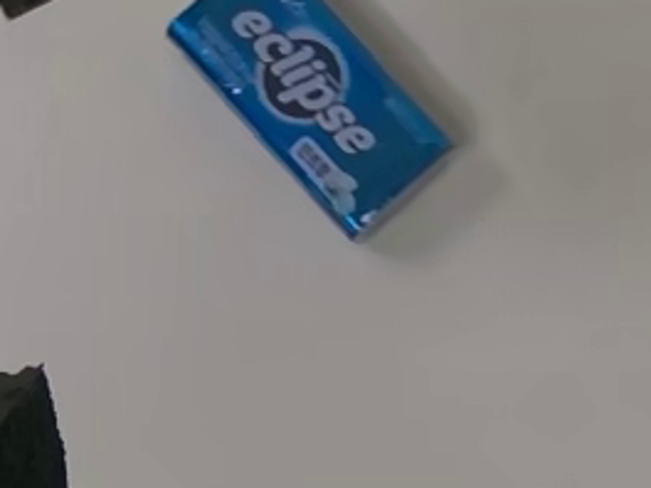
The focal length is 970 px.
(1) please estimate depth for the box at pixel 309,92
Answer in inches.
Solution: That's 10 inches.
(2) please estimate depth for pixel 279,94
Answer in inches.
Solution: That's 10 inches.
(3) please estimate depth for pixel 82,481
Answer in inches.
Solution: That's 11 inches.
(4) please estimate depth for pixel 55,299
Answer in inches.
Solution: That's 11 inches.
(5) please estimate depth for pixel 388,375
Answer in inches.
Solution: That's 11 inches.
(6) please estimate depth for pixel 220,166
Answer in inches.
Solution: That's 11 inches.
